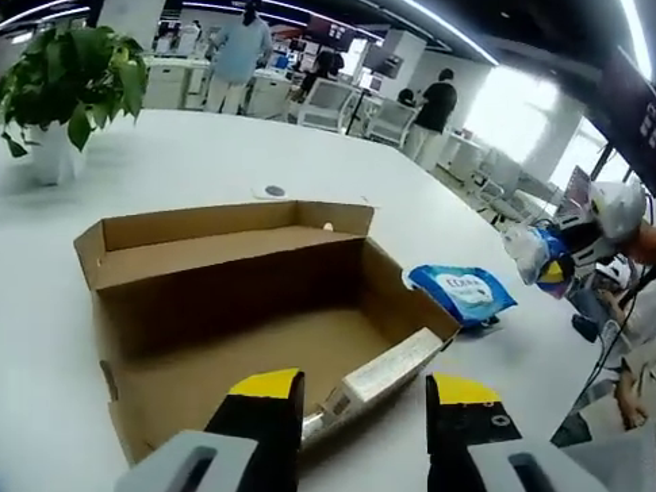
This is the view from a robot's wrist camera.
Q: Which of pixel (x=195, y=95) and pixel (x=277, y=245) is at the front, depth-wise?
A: pixel (x=277, y=245)
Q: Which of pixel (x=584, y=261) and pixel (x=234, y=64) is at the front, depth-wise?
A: pixel (x=584, y=261)
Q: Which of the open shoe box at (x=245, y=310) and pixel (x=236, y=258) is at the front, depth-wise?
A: pixel (x=236, y=258)
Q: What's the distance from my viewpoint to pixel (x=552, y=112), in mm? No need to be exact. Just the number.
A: 3035
